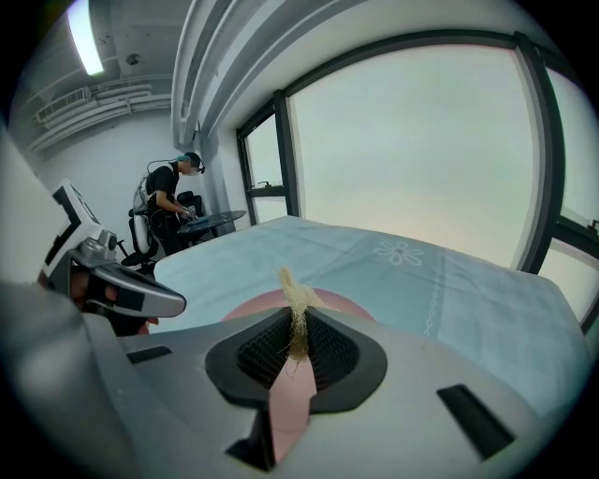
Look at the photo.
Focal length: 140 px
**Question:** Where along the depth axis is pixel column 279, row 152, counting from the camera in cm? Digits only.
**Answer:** 112.6

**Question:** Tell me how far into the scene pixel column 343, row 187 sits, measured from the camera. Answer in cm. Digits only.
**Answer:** 92.6

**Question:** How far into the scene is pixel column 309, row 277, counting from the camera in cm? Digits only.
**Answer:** 33.2

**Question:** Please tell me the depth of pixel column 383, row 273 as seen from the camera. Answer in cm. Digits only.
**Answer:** 31.0

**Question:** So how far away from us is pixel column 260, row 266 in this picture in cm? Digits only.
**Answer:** 39.8

